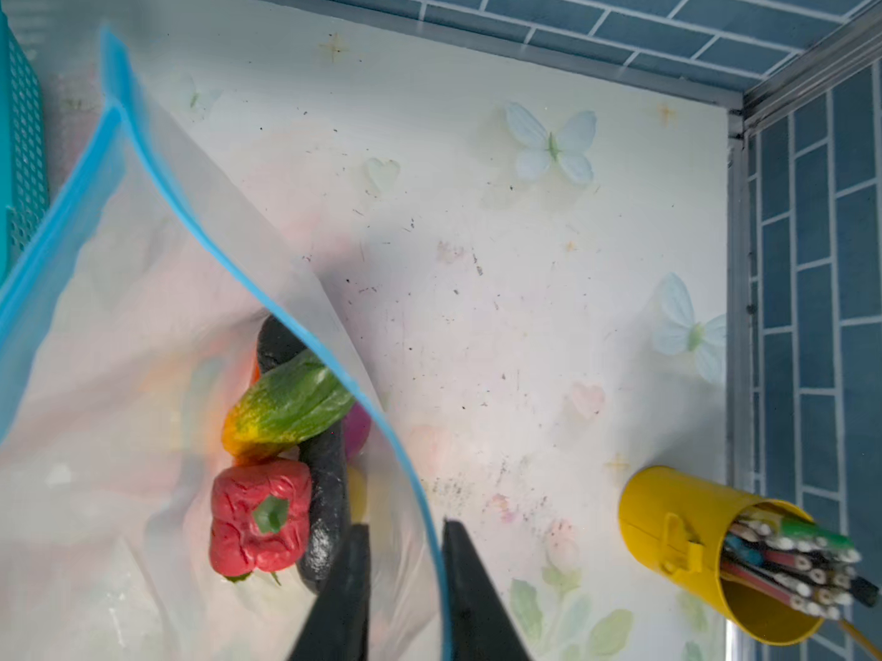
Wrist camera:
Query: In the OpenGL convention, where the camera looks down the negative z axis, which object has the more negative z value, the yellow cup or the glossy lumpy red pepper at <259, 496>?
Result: the yellow cup
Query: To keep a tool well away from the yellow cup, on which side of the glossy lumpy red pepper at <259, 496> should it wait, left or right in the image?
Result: left
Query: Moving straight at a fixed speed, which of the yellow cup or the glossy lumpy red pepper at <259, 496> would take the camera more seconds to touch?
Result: the yellow cup
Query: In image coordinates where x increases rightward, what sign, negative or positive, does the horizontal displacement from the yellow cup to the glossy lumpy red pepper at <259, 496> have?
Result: negative
